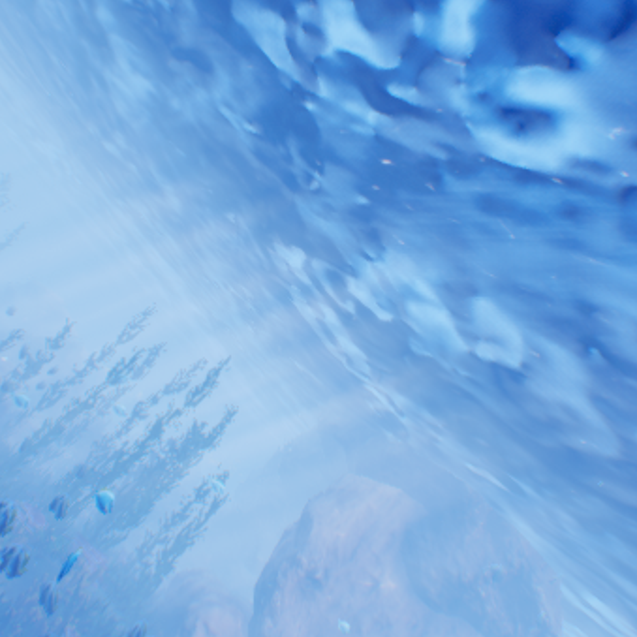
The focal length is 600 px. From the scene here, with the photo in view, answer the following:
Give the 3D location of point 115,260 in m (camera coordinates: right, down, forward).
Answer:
(-24.61, -7.26, 70.85)

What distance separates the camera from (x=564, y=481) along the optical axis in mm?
18174

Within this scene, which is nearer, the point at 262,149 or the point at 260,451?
the point at 262,149

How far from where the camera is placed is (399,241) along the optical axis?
14422 millimetres

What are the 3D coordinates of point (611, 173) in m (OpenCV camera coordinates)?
(4.03, -2.04, 8.38)

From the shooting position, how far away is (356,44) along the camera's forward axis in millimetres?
10051

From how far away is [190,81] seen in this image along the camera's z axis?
53.4ft

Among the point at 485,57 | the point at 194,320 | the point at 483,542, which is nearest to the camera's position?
the point at 485,57

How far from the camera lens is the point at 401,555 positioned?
25.0 metres

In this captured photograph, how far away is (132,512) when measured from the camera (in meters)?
20.6

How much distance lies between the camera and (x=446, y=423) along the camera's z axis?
2229 cm

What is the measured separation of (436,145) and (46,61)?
23.6 m

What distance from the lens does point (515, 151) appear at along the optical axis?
9345 mm

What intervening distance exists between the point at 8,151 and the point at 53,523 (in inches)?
2742

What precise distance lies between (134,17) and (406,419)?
18.3 meters

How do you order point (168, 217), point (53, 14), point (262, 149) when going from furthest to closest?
point (168, 217)
point (53, 14)
point (262, 149)

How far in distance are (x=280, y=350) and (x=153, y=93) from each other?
1877cm

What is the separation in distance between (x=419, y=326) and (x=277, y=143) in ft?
21.4

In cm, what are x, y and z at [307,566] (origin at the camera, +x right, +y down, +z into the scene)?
(-49, 870, 2264)

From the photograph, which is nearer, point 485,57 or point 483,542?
point 485,57

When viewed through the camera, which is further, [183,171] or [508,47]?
[183,171]

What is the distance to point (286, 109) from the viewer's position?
44.4 ft

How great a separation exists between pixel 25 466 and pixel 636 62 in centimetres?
2345
